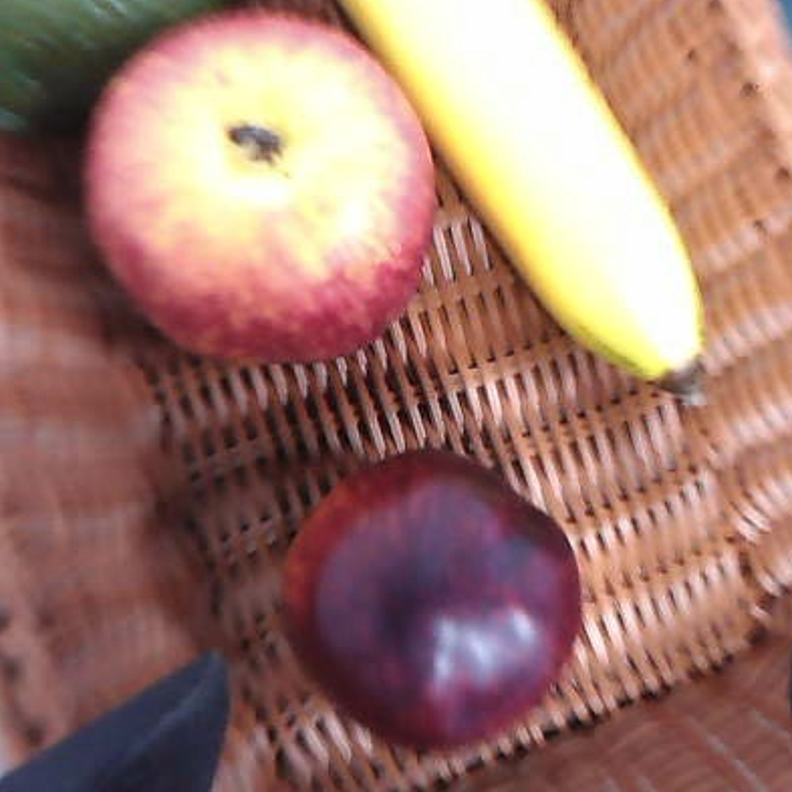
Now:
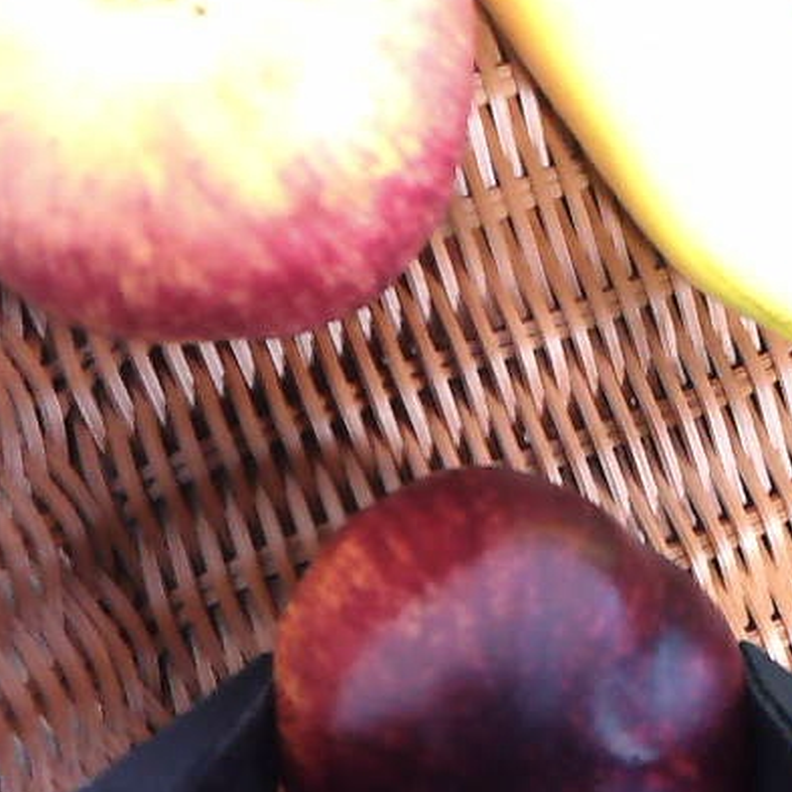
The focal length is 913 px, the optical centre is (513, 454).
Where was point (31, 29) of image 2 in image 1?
[198, 179]
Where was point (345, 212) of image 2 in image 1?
[357, 281]
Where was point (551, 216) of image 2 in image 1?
[490, 300]
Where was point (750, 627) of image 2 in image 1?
[625, 584]
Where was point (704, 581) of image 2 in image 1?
[592, 548]
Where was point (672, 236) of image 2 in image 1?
[561, 306]
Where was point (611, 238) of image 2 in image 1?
[529, 316]
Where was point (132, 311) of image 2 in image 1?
[232, 334]
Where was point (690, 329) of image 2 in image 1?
[582, 377]
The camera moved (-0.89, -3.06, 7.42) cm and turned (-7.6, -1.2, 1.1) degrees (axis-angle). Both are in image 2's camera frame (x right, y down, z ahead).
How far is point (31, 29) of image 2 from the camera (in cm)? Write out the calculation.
Same point in image 1: (198, 179)
Lens distortion: small
Without the rotation = (198, 179) rotated by (7.6, 1.2, -1.1) degrees = (197, 50)
Disparity in x = 197 - 31 = 166 px
Pixels from centre = 197 - 513 = -316 px
Depth = (focal length * move right - pixels from centre * move ahead) / disparity = (913 * (-0.89) - (-316) * 7.42) / 166 = (-812.57 - (-2344.72)) / 166 = 1532.15 / 166 = 9.2 cm
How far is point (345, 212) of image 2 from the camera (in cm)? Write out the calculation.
Same point in image 1: (357, 281)
Lens distortion: small
Without the rotation = (357, 281) rotated by (7.6, 1.2, -1.1) degrees = (367, 155)
Disparity in y = 155 - 212 = -57 px
Pixels from centre = 155 - 454 = -299 px
Depth = (focal length * move down - pixels from centre * move ahead) / disparity = (913 * (-3.06) - (-299) * 7.42) / (-57) = (-2793.78 - (-2218.58)) / (-57) = -575.2 / (-57) = 10.1 cm
